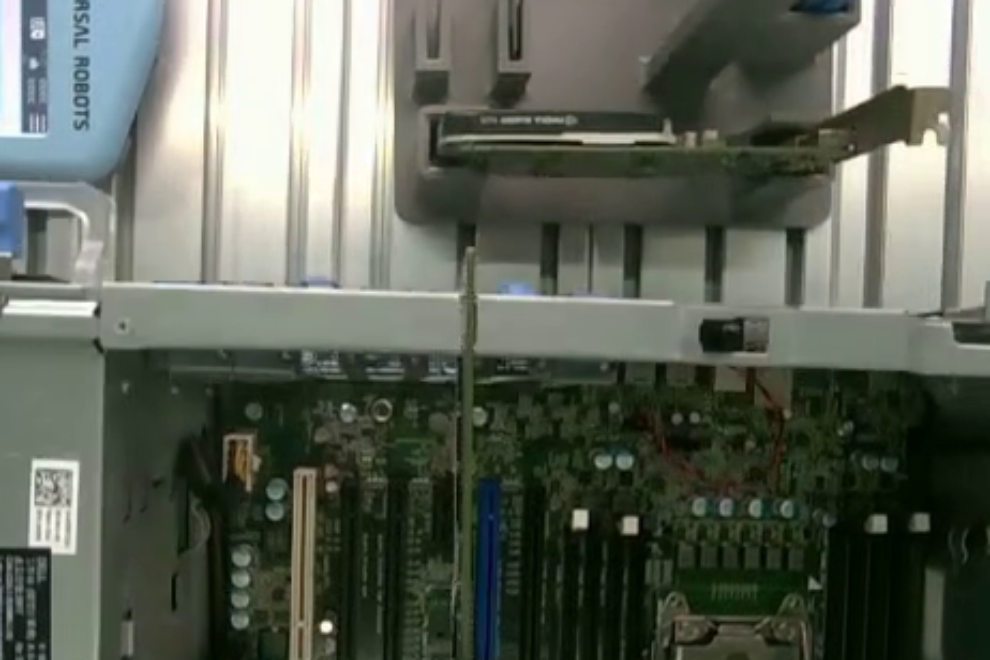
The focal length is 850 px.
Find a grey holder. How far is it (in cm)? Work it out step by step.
Location: (654, 9)
Edge pixels: (397, 65), (830, 65)
Apparent span = 830 - 397 = 433 px
True span ≈ 20.6 cm
Depth = focal length × true span / apparent span = 850 × 20.6 / 433 = 40.4 cm
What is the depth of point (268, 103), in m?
0.390
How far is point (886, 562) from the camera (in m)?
0.388
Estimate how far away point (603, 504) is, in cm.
38.0
